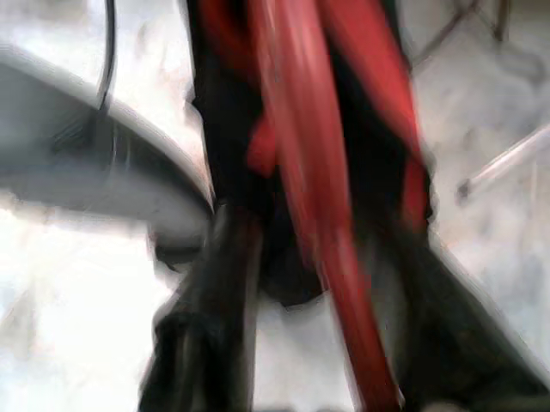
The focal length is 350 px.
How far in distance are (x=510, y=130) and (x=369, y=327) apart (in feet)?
3.570

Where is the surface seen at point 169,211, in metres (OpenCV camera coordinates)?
(-0.104, 0.008, 0.342)

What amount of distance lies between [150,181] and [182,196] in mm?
46

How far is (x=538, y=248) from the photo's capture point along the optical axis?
2.604 feet

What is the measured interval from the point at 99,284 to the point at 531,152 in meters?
1.022

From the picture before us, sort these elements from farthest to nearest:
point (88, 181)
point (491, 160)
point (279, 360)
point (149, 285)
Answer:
point (491, 160) → point (149, 285) → point (279, 360) → point (88, 181)

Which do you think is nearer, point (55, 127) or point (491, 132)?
point (55, 127)

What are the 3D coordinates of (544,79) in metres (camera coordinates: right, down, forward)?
(0.802, -0.370, 1.031)

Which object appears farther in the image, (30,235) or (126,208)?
(30,235)

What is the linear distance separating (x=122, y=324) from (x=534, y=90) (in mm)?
1265

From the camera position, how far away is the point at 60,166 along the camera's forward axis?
244 mm

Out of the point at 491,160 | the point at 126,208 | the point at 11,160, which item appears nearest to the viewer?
the point at 11,160

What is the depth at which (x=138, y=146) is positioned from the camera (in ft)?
0.950

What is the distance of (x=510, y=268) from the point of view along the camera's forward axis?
77.2cm

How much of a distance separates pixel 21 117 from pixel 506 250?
914 mm

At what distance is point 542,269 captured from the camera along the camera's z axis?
769mm

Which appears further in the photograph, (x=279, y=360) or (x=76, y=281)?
(x=76, y=281)

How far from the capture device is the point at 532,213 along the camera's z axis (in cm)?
83.5

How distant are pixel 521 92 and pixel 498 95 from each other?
0.070 meters

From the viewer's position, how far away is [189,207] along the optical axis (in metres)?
0.359

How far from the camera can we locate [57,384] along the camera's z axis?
0.697m

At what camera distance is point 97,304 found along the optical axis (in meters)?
0.770

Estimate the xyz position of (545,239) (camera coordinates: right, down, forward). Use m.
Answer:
(0.629, 0.084, 0.805)
